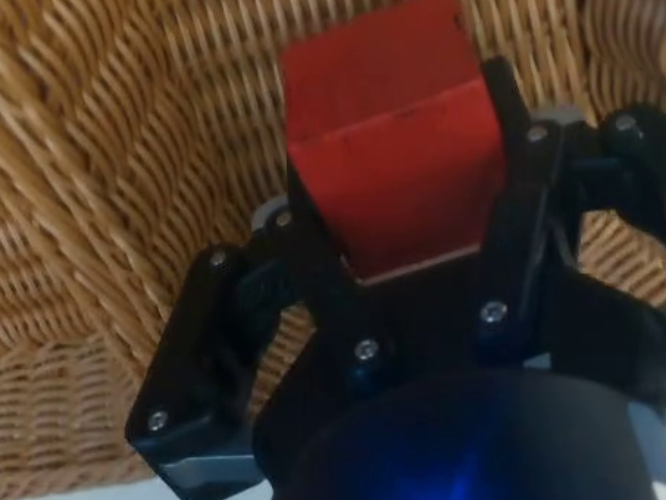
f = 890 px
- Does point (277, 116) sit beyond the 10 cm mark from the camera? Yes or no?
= yes
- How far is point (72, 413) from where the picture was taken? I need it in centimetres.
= 37.2
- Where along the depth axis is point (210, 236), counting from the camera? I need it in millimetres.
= 314
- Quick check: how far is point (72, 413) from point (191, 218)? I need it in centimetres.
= 12.1
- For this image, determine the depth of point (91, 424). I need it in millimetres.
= 367
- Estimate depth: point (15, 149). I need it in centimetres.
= 25.4
